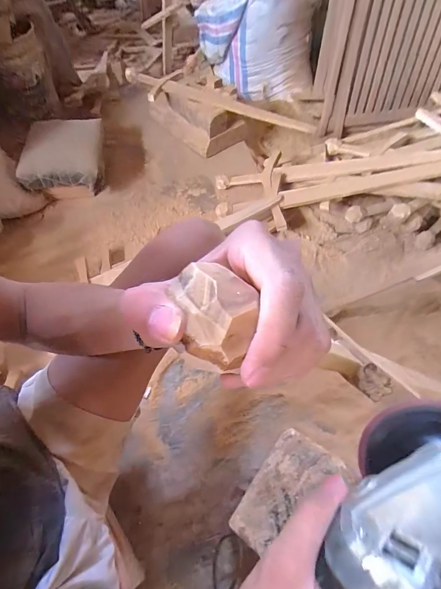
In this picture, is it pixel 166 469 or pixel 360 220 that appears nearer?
pixel 166 469

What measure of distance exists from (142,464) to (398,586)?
682 millimetres

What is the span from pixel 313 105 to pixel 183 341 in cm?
173.3

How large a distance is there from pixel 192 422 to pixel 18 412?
1.429 feet

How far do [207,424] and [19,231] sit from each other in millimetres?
1052

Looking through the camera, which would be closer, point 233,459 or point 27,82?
point 233,459

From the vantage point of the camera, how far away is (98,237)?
3.708ft

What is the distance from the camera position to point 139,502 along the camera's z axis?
2.094 feet

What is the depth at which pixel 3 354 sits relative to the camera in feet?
2.531

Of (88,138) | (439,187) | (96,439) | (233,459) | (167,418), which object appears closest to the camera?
(96,439)

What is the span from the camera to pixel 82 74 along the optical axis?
223.9 cm

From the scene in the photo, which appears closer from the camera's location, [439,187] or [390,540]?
[390,540]

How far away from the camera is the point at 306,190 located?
1070 millimetres

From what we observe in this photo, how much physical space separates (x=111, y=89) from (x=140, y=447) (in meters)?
1.897

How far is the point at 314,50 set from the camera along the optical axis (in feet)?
5.252

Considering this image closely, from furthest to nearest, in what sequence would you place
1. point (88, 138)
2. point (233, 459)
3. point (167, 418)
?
point (88, 138), point (167, 418), point (233, 459)

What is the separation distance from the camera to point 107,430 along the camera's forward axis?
40.3 cm

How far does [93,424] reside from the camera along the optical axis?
0.386 m

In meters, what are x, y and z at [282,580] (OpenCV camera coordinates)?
(0.032, 0.149, 0.140)

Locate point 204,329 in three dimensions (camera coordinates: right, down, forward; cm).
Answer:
(-0.8, 1.7, 12.9)

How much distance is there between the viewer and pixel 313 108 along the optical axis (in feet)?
5.077

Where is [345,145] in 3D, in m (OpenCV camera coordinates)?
(0.473, -0.554, 1.226)

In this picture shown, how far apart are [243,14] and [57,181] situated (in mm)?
1072
